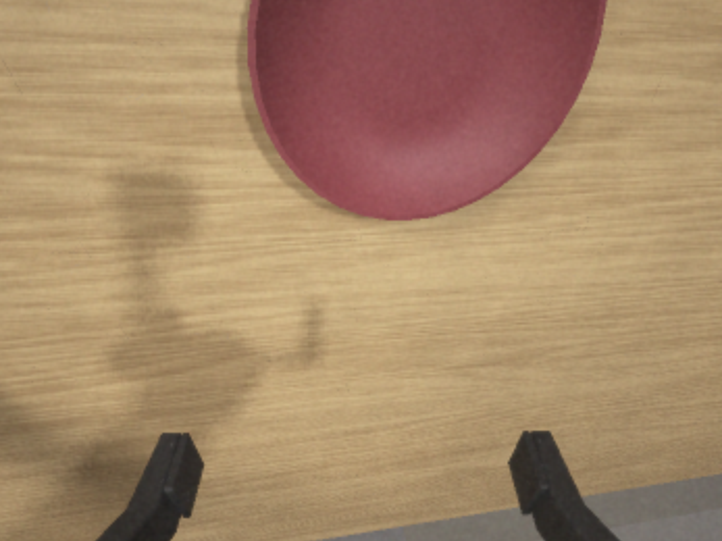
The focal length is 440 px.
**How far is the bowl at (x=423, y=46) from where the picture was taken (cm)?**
It's roughly 21.2 cm from the lens.

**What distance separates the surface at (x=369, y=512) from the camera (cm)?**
56.5 cm or so.

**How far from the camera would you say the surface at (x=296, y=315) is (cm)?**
31.0 cm or so.

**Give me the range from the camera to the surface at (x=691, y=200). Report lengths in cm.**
The camera is 30.9 cm from the surface at (x=691, y=200).

